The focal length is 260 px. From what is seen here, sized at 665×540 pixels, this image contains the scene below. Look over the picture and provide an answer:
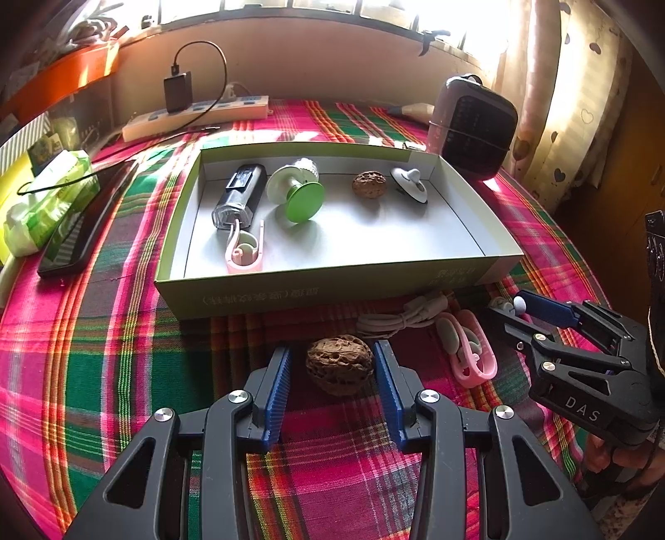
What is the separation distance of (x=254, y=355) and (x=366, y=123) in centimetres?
40.5

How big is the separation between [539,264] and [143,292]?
362mm

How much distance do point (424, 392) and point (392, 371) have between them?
0.66 inches

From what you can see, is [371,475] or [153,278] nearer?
[371,475]

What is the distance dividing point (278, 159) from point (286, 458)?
0.726 ft

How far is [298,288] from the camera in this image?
12.4 cm

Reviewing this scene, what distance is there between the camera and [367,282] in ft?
0.439

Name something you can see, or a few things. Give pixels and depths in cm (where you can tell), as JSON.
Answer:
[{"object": "phone", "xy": [83, 224]}, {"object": "white knob", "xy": [410, 183], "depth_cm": 21.0}, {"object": "shallow green box", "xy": [333, 291], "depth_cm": 13.3}, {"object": "pink clip", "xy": [245, 251], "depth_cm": 14.5}, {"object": "tissue pack", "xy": [46, 200]}, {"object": "brown walnut", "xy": [339, 366], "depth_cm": 10.4}]

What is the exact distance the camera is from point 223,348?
12.3 centimetres

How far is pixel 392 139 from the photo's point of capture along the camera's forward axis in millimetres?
341

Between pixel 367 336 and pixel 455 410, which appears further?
pixel 367 336

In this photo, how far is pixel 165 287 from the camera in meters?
0.100

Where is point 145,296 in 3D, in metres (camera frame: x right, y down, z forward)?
(-0.118, 0.009, 0.131)

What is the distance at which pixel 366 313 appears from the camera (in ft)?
0.483

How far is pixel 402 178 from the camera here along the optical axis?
0.694 ft

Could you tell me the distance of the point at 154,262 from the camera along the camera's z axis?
0.146 m

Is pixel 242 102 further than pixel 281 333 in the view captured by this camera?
Yes

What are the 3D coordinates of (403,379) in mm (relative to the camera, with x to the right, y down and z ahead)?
(26, 36, 87)
